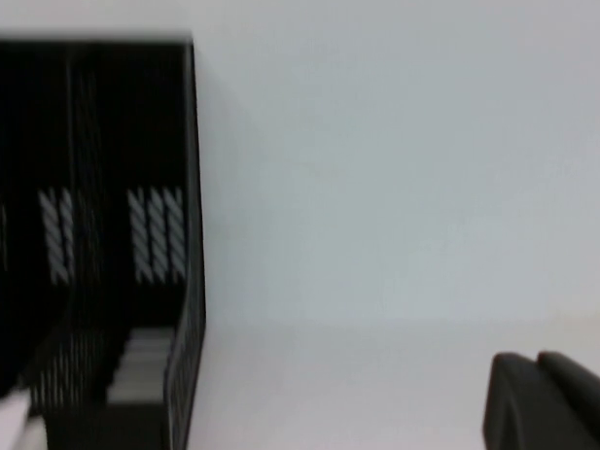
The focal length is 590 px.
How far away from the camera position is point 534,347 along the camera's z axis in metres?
0.59

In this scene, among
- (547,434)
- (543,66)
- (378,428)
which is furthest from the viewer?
(543,66)

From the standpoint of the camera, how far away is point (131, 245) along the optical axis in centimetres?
57.5

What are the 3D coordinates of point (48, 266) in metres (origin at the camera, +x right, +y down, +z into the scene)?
(-0.238, 0.040, 0.560)

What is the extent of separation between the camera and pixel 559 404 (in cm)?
9.2

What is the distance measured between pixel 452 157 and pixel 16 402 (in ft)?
1.43

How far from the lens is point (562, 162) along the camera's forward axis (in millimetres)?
596

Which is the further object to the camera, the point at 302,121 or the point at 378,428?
the point at 302,121

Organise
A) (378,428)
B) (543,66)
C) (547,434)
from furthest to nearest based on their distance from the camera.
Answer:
(543,66) > (378,428) > (547,434)

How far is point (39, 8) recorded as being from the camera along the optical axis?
53.0cm

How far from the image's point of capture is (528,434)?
88mm

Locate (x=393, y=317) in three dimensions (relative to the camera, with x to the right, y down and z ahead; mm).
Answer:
(102, 101, 641)

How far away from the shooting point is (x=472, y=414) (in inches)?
19.40

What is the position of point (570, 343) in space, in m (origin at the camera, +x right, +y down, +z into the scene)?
(0.275, 0.121, 0.604)

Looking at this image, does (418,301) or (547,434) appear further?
(418,301)

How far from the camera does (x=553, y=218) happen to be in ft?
2.03

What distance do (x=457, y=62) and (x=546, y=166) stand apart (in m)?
0.14

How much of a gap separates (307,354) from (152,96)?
281 millimetres

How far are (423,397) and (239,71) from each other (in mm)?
338

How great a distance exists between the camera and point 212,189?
593mm

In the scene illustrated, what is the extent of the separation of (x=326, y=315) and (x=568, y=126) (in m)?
0.31

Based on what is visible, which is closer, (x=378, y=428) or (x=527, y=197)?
(x=378, y=428)

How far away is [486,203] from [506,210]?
2.2 centimetres
